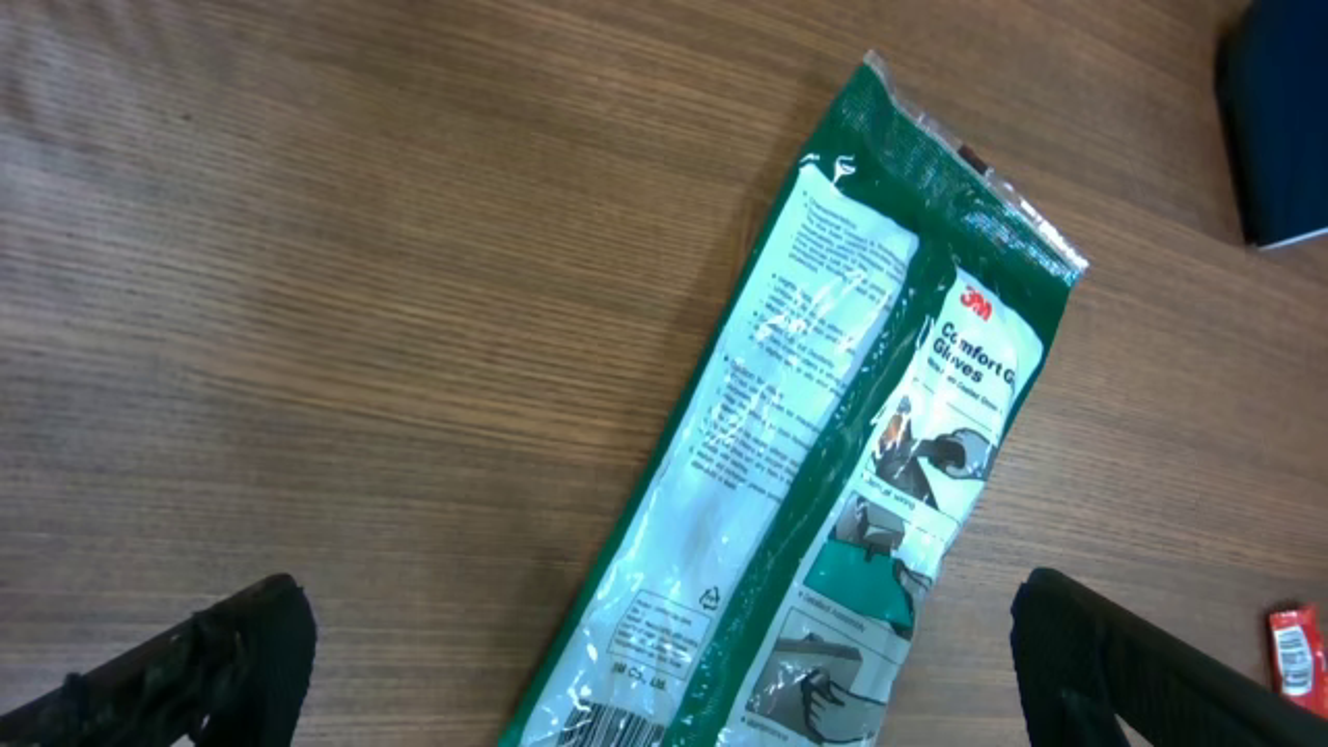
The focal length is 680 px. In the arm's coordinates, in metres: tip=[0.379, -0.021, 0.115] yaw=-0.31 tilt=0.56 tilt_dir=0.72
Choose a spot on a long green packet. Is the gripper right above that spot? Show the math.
Long green packet: pixel (735, 635)
Going straight down, the gripper lands at: (538, 482)
Offset right in the image ≈ 0.065 m
Offset up in the image ≈ -0.053 m
Image right, in the arm's axes = (cos(yaw), sin(yaw)) = (cos(-0.31), sin(-0.31)) = (0.952, -0.305)
Image up, in the arm's axes = (-sin(yaw), cos(yaw)) = (0.305, 0.952)
Move = offset right × image right + offset up × image up = 0.065 × (0.952, -0.305) + (-0.053) × (0.305, 0.952) = (0.046, -0.070) m
Target = tip + move = (0.379, -0.021) + (0.046, -0.070) = (0.425, -0.091) m
Distance to move = √(0.046² + (-0.070)²) = 0.084 m
Lined up (within 0.02 m)? 0.084 ≥ 0.02, so no
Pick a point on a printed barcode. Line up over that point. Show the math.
Printed barcode: pixel (1293, 644)
Going straight down, the gripper lands at: (538, 482)
Offset right in the image ≈ 0.380 m
Offset up in the image ≈ -0.096 m
Image right, in the arm's axes = (cos(yaw), sin(yaw)) = (cos(-0.31), sin(-0.31)) = (0.952, -0.305)
Image up, in the arm's axes = (-sin(yaw), cos(yaw)) = (0.305, 0.952)
Move = offset right × image right + offset up × image up = 0.380 × (0.952, -0.305) + (-0.096) × (0.305, 0.952) = (0.332, -0.207) m
Target = tip + move = (0.379, -0.021) + (0.332, -0.207) = (0.711, -0.228) m
Distance to move = √(0.332² + (-0.207)²) = 0.391 m
Lined up already (within 0.02 m)? 0.391 ≥ 0.02, so no
